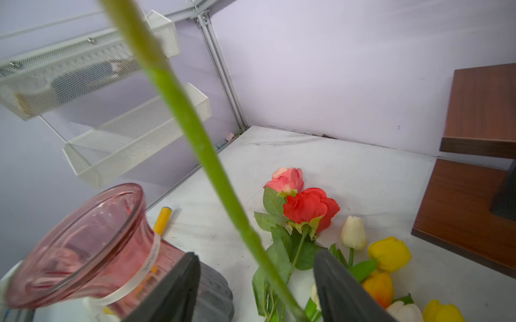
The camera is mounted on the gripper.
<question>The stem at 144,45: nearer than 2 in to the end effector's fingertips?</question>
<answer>No</answer>
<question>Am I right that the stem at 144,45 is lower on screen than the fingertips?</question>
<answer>No</answer>
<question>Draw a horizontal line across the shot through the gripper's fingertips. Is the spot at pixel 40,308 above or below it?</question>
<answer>Below</answer>
